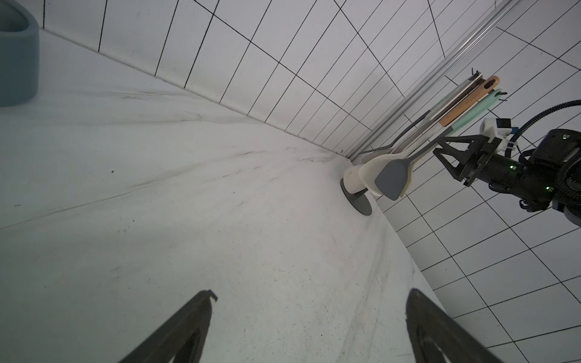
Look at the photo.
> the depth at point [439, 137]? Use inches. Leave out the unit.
19
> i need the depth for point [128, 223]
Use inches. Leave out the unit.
8
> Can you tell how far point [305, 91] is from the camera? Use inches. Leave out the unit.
23
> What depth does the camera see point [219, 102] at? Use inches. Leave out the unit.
19
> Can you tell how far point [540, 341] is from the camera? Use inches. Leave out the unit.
20
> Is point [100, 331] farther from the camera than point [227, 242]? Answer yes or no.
no
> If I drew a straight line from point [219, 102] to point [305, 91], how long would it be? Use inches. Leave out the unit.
9
